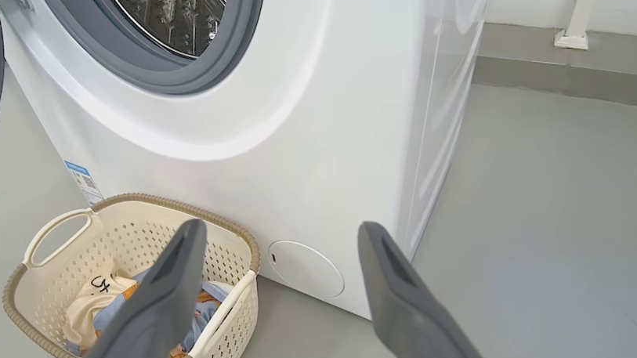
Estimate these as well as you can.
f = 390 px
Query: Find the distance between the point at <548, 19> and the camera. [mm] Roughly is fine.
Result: About 1003 mm from the camera.
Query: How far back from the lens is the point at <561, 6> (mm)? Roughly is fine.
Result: That's 966 mm.
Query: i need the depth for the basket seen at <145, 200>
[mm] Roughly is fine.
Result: About 524 mm.
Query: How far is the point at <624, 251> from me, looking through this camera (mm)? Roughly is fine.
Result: Roughly 588 mm.
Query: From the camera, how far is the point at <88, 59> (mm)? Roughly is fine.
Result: Maybe 445 mm.
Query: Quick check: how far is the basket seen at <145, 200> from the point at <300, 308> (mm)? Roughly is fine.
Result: Estimated: 263 mm.
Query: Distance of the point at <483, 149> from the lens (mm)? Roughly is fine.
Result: 790 mm, roughly.
